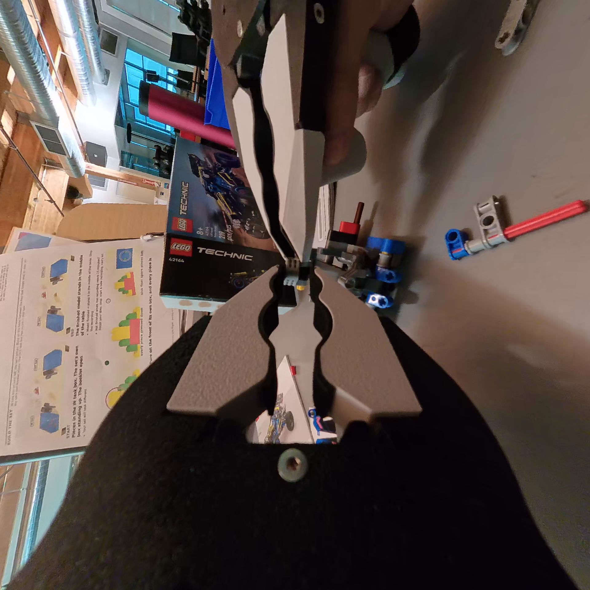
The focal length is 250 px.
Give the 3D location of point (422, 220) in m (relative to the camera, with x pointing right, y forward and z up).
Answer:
(0.079, 0.153, 0.046)

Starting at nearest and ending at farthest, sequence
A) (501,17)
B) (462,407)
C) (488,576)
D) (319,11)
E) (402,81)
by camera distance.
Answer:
(488,576)
(462,407)
(319,11)
(501,17)
(402,81)

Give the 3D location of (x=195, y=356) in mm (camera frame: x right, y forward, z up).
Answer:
(-32, 79, -20)

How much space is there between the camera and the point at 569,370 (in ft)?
0.304

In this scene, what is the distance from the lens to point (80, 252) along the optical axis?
14.57 inches

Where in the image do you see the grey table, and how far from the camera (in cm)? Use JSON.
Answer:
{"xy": [478, 127], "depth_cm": 12.9}

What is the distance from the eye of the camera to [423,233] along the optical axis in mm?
152

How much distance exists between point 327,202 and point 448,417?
0.698 feet

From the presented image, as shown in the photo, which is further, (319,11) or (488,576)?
(319,11)

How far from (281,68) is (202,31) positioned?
3.502m

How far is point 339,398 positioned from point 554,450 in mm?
96

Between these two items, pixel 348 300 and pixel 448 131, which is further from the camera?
pixel 448 131

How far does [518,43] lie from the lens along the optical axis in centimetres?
11.5

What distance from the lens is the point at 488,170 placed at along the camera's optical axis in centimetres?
12.3

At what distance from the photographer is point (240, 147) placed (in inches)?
6.12

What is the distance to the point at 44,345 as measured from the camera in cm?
34.5

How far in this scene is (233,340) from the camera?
0.085m

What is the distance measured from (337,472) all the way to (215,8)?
217 mm

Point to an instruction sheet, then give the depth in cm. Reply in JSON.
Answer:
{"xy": [64, 335], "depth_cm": 34.8}
